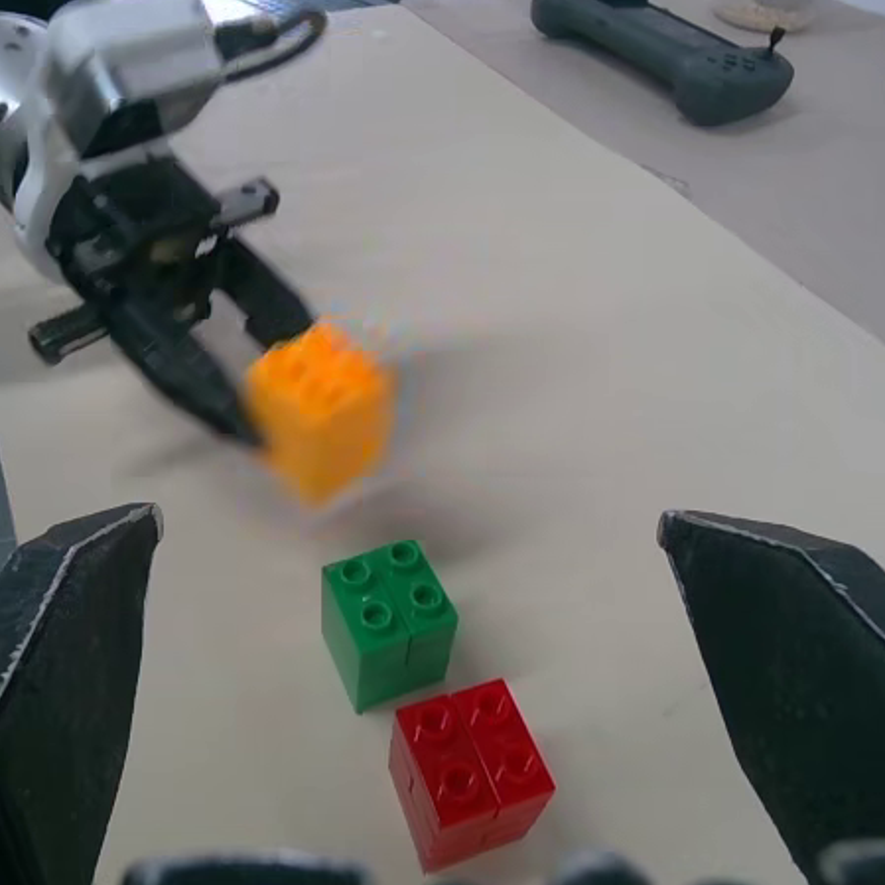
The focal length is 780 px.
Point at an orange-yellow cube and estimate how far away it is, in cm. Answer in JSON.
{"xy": [318, 410], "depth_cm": 22.3}
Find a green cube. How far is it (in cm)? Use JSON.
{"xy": [391, 619], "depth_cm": 21.5}
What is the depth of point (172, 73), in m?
0.220
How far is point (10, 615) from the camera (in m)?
0.068
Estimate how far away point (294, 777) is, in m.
0.218
